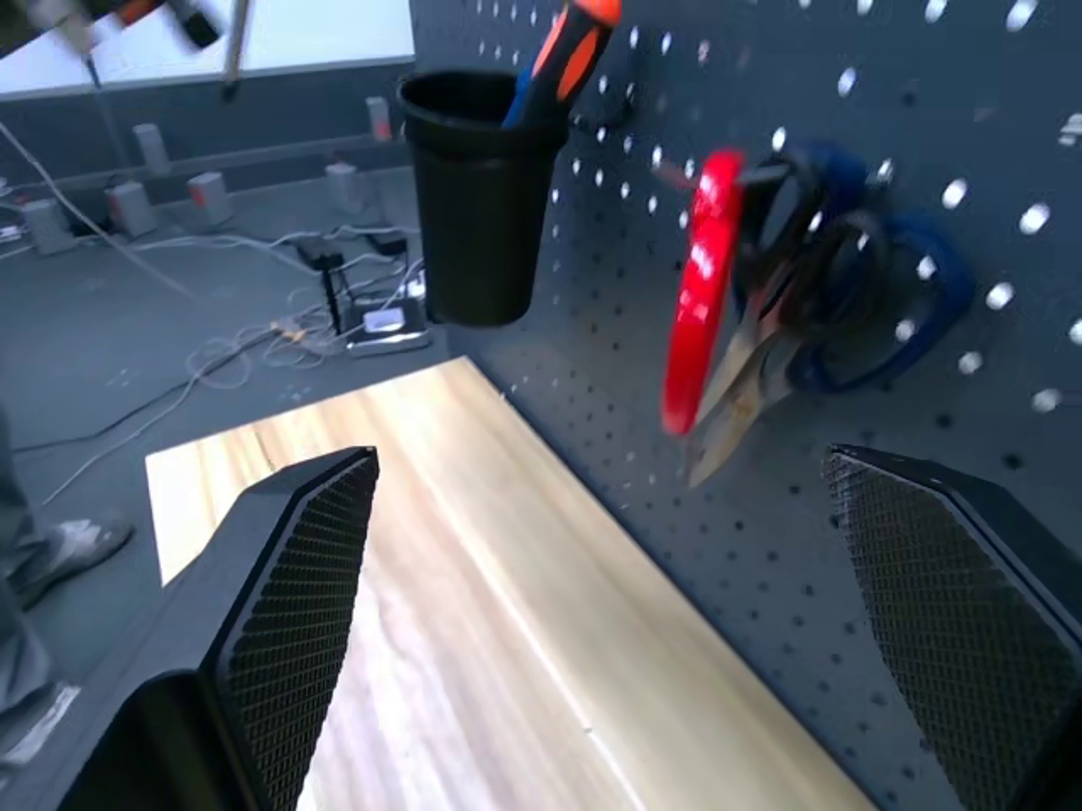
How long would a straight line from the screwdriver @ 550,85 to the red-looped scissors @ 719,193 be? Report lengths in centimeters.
Estimated: 13.3 centimeters.
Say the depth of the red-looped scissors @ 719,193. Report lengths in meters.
Looks like 0.188 meters.
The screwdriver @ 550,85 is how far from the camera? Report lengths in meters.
Estimated at 0.285 meters.
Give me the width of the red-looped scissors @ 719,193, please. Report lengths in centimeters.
It's about 1.2 centimeters across.
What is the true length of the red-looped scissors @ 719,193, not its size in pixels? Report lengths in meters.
My estimate is 0.086 meters.
